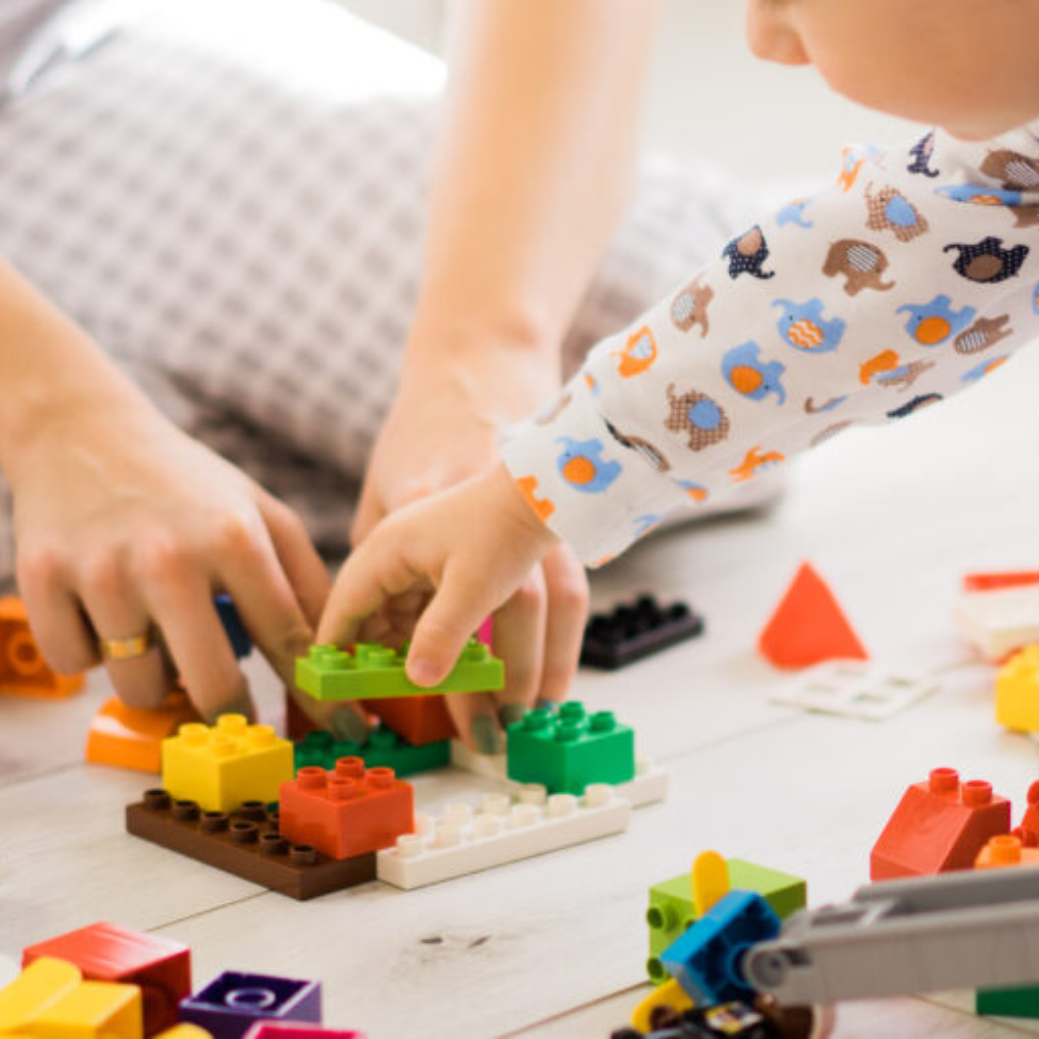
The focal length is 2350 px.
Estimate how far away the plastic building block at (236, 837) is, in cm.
98.8
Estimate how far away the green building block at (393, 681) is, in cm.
102.6
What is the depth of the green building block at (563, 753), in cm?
106.7
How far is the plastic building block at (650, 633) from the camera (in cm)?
132.2
